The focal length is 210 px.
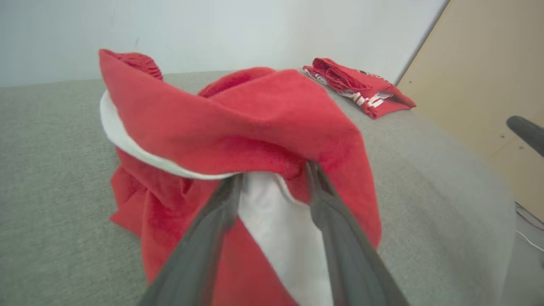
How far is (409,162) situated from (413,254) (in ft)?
0.543

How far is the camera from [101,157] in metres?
0.156

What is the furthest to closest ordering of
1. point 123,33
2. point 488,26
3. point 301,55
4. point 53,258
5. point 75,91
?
point 488,26
point 301,55
point 123,33
point 75,91
point 53,258

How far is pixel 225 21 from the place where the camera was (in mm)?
449

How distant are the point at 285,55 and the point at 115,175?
582mm

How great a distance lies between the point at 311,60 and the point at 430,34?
678 mm

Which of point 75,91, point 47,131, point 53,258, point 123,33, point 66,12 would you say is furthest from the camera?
point 123,33

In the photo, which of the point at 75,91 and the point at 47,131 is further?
the point at 75,91

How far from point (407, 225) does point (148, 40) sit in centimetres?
51.9

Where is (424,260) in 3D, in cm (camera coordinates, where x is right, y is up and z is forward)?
(14.5, -9.4, 19.0)

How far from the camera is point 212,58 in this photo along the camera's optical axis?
485mm

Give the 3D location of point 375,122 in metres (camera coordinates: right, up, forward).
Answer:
(0.184, 0.070, 0.365)

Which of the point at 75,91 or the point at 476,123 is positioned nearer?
the point at 75,91

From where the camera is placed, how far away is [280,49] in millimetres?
578

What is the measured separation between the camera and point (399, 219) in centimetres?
21.7

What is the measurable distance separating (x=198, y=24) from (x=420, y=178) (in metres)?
0.498

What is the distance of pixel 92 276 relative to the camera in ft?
0.350

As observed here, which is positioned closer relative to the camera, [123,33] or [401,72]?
[123,33]

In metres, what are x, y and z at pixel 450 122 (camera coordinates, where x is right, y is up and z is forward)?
(0.808, 0.177, 0.908)

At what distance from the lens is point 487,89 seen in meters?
0.767

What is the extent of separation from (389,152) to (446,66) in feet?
3.000

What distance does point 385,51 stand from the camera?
0.871 meters

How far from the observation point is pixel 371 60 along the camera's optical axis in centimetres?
85.8
